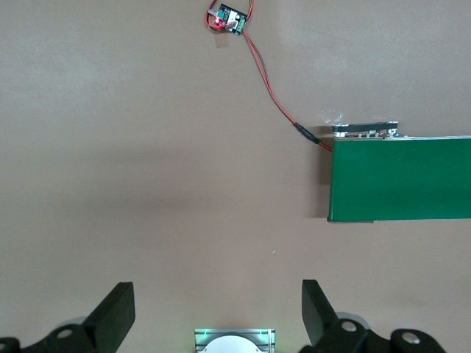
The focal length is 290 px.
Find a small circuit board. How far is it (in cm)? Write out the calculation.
Location: (232, 20)
Edge pixels: (217, 14), (243, 25)
Span in pixels = sqrt((243 - 217)**2 + (25 - 14)**2) = 28 px
Actual span ~ 4.7 cm
Distance from the camera = focal length * actual span / span in pixels = 290 * 4.7 / 28 = 48.7 cm
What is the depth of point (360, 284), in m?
0.639
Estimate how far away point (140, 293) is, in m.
0.660
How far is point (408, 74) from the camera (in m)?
0.513
